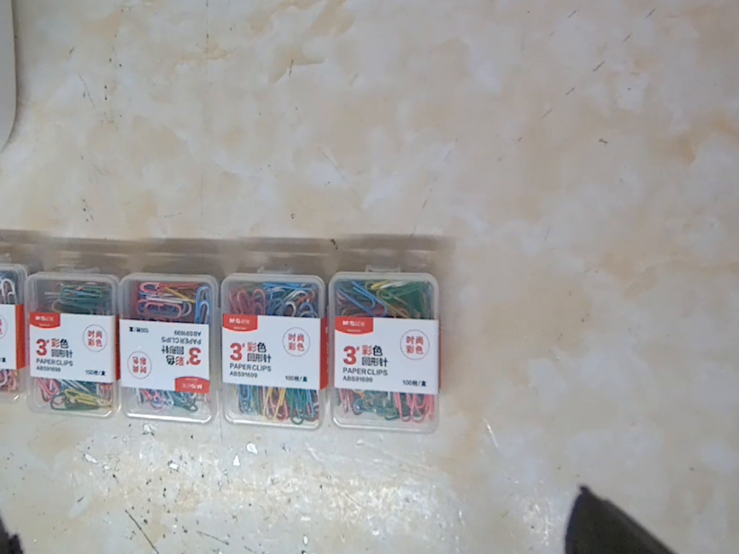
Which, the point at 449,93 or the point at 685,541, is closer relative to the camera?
the point at 449,93

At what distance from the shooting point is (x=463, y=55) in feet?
0.92

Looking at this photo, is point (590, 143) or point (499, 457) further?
point (499, 457)

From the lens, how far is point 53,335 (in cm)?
28.3

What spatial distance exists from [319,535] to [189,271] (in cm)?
14.9

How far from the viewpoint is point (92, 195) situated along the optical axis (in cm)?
29.8

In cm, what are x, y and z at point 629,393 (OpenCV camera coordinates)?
(12.1, 4.9, 30.1)

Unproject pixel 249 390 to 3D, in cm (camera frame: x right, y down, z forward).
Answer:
(-6.2, 5.1, 28.6)

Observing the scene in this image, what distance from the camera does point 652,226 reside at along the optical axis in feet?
0.95

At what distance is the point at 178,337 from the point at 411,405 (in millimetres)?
118

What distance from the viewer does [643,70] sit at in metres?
0.28

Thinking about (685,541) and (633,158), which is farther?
(685,541)

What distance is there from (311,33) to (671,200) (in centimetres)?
18.7

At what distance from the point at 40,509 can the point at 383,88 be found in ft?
0.97

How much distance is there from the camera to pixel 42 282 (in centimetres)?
28.3

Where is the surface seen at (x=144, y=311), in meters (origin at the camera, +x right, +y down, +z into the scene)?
(-0.116, 0.016, 0.284)

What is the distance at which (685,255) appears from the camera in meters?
0.29

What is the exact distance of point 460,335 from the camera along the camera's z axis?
0.30 meters

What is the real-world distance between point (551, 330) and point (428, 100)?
0.12 metres

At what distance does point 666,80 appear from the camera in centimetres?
28.0

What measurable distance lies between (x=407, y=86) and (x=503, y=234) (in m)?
0.08
